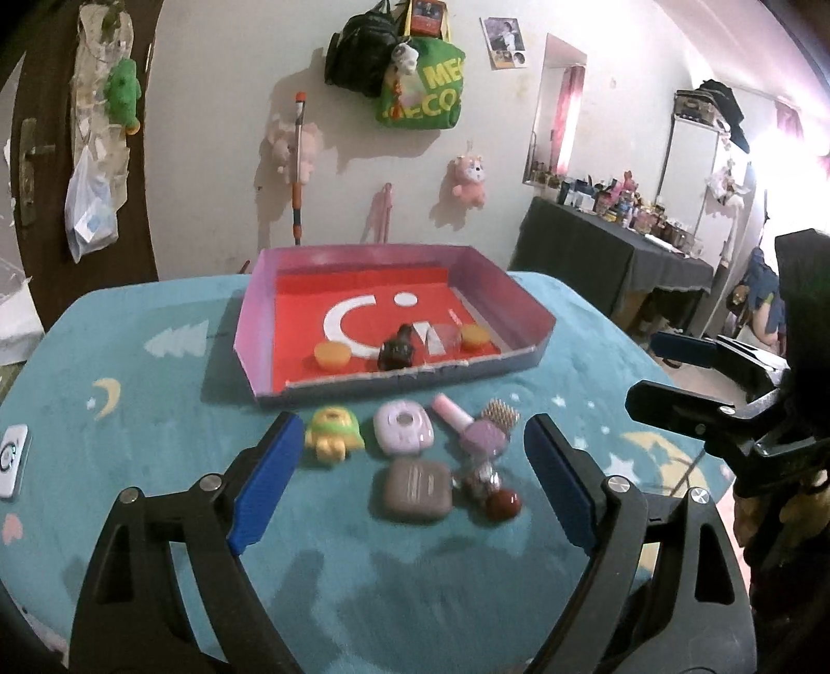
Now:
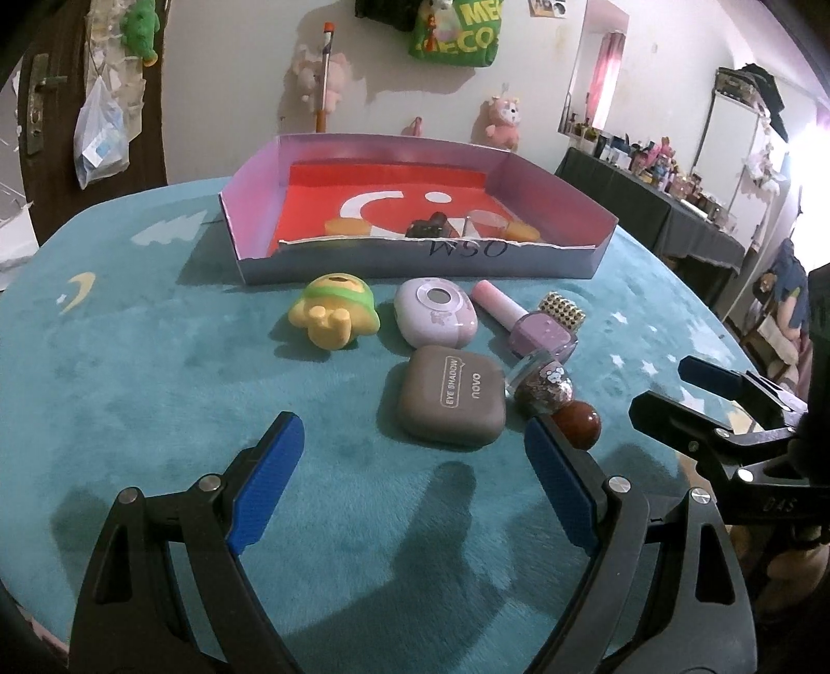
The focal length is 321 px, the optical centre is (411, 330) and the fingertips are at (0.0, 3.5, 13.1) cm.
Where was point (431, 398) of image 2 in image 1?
[402, 496]
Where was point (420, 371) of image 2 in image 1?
[393, 479]
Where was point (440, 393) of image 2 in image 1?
[407, 492]
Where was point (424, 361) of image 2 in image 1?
[395, 471]
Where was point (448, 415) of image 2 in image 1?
[413, 506]
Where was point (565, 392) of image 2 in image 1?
[494, 484]
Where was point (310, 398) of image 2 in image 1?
[323, 496]
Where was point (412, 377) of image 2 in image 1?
[388, 483]
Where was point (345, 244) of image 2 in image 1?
[334, 383]
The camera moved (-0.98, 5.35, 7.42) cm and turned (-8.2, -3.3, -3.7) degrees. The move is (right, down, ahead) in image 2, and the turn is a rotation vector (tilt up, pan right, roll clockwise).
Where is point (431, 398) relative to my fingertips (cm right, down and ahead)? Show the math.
Same point in image 1: (402, 496)
Lens distortion: too large to triangulate
Depth ≈ 13.5 cm
Right of the camera = (x − centre x) × depth / focal length = (431 − 411) × 13.5 / 321 = 0.8 cm
Down from the camera = (y − centre y) × depth / focal length = (398 − 330) × 13.5 / 321 = 2.9 cm
From the fingertips = (right, down, depth) − fingertips = (0.8, 2.9, 13.5) − (0.0, 3.5, 13.1) = (0.8, -0.6, 0.4) cm
Between the fingers? maybe
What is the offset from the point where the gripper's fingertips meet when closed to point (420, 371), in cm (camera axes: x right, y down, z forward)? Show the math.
Same point in image 1: (393, 479)
Lens distortion: too large to triangulate
Depth ≈ 14.6 cm
Right of the camera = (x − centre x) × depth / focal length = (420 − 411) × 14.6 / 321 = 0.4 cm
Down from the camera = (y − centre y) × depth / focal length = (371 − 330) × 14.6 / 321 = 1.9 cm
From the fingertips = (right, down, depth) − fingertips = (0.4, 1.9, 14.6) − (0.0, 3.5, 13.1) = (0.4, -1.6, 1.5) cm
Between the fingers? no
